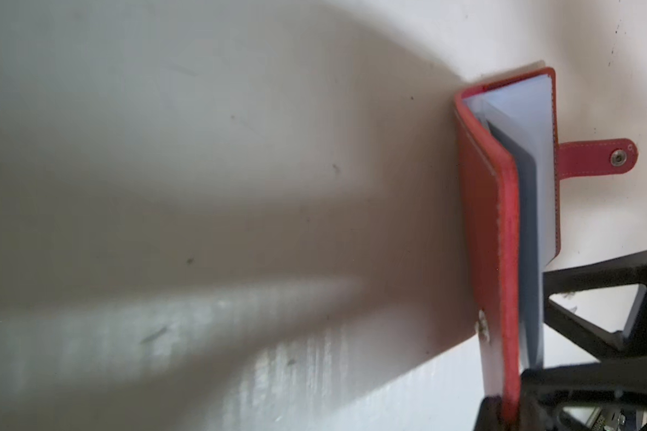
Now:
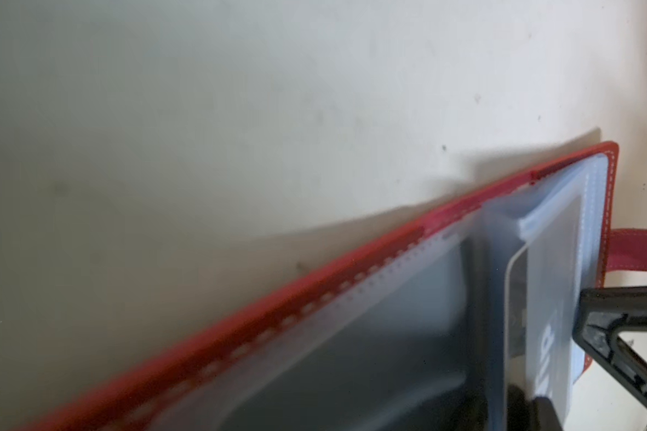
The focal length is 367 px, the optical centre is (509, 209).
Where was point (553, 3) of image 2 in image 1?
out of view
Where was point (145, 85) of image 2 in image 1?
[257, 66]
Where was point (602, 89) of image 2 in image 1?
[538, 49]
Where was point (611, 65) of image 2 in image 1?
[544, 29]
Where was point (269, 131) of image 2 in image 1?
[313, 87]
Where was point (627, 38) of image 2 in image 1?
[558, 4]
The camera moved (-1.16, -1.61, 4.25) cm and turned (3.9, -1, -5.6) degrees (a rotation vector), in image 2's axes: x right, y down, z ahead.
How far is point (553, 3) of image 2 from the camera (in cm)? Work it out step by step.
Match in image 1: out of view, so can't triangulate
Depth ~ 9.3 cm
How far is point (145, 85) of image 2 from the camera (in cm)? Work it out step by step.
Match in image 1: (257, 66)
Lens distortion: small, but non-square pixels can throw off triangulation
Depth ~ 3.8 cm
